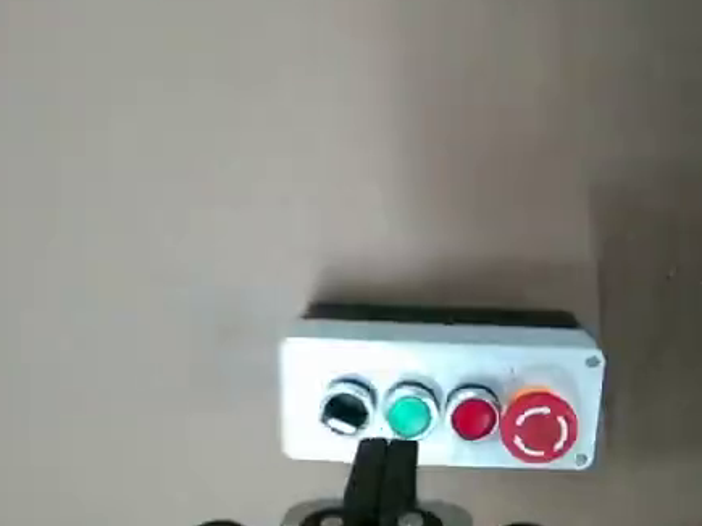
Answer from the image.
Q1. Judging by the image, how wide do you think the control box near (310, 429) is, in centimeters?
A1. 9.7 centimeters

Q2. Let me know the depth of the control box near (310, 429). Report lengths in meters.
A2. 0.338 meters

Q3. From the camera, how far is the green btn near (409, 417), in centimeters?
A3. 32.6 centimeters

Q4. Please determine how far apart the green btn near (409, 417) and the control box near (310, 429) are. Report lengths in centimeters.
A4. 5.6 centimeters

